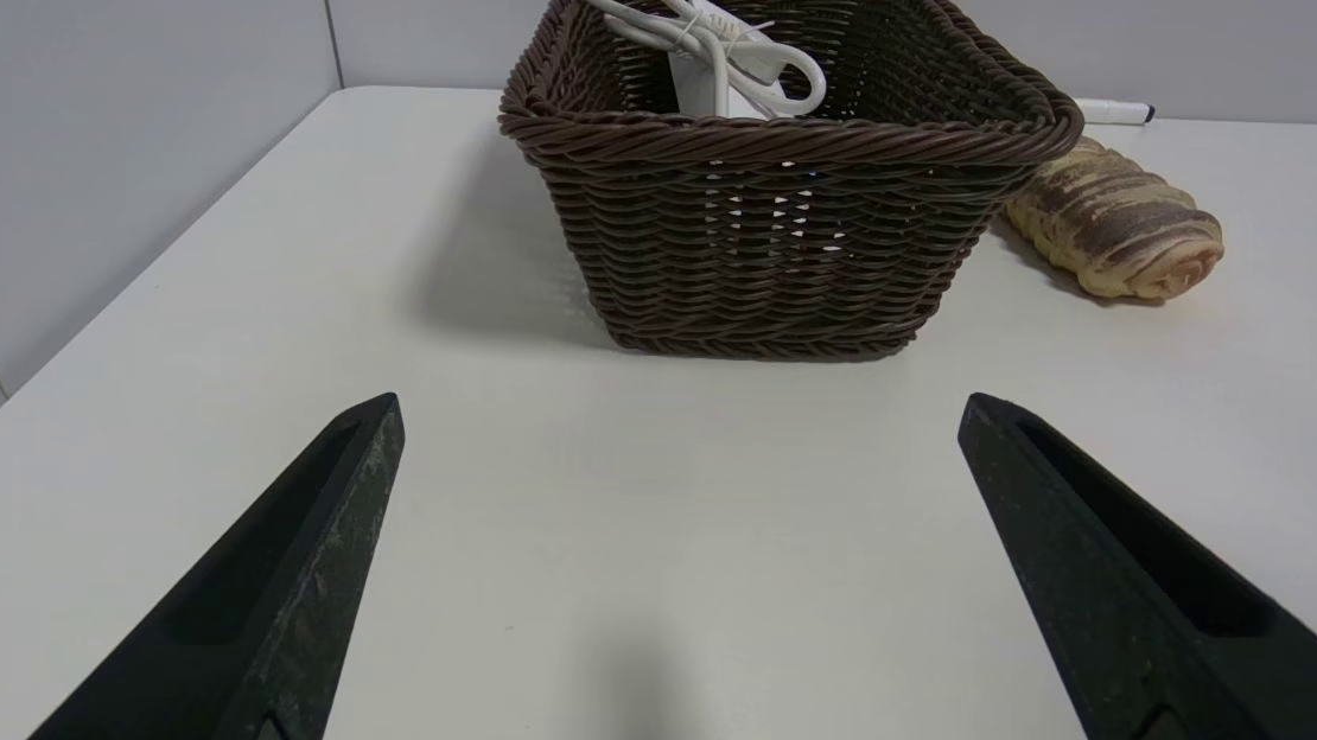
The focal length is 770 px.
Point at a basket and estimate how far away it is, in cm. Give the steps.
Position in the image: (799, 236)
Edge pixels: (544, 180), (1031, 180)
Apparent size = 1031 - 544 = 487 px
True size ~ 16.4 cm
Distance = focal length * true size / apparent size = 770 * 16.4 / 487 = 25.9 cm
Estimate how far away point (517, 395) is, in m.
0.318
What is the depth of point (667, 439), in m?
0.299
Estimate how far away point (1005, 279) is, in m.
0.387
